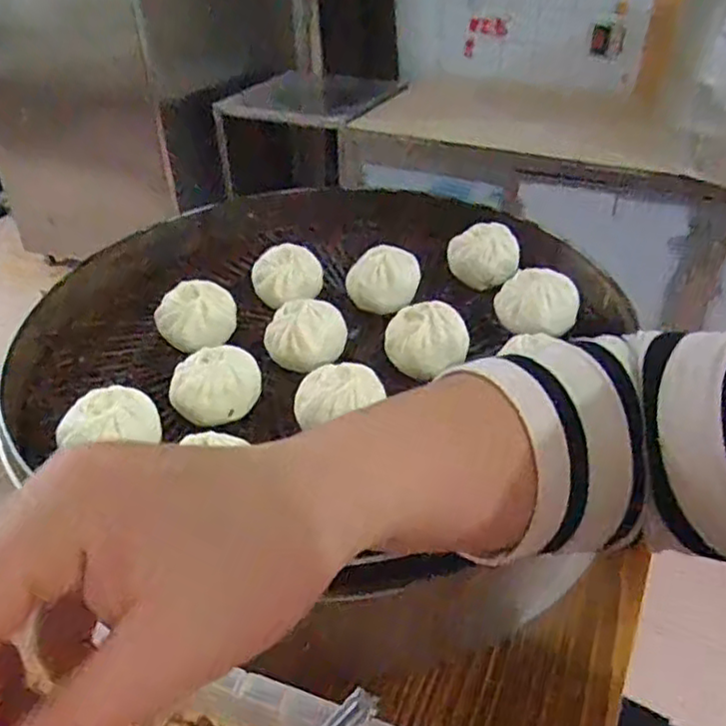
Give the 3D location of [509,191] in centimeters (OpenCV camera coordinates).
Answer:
(39.1, -45.8, 175.5)

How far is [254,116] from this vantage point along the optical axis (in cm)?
190.9

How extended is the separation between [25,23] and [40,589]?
87.45 inches

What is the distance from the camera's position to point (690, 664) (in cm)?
75.8

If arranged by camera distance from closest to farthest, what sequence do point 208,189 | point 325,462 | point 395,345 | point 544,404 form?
point 325,462, point 544,404, point 395,345, point 208,189

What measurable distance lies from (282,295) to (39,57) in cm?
184.2

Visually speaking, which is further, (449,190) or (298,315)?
(449,190)

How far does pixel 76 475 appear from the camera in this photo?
149 millimetres

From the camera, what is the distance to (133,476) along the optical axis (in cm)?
15.5

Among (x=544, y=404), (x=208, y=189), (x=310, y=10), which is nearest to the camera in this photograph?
(x=544, y=404)

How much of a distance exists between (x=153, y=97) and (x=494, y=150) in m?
1.086

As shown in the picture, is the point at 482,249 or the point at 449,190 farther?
the point at 449,190

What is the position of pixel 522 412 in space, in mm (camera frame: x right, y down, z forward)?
(65, 20, 268)

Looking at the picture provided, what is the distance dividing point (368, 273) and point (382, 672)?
0.324 m

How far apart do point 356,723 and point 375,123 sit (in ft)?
5.901

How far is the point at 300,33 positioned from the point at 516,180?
729 millimetres

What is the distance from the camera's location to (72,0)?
70.40 inches

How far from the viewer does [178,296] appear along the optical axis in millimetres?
568

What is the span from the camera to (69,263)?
2406 mm

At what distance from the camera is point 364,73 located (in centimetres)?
211.4

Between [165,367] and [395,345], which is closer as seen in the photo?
[395,345]

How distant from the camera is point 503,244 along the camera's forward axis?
2.003ft

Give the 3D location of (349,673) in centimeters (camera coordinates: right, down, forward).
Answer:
(-0.9, 20.1, 42.7)
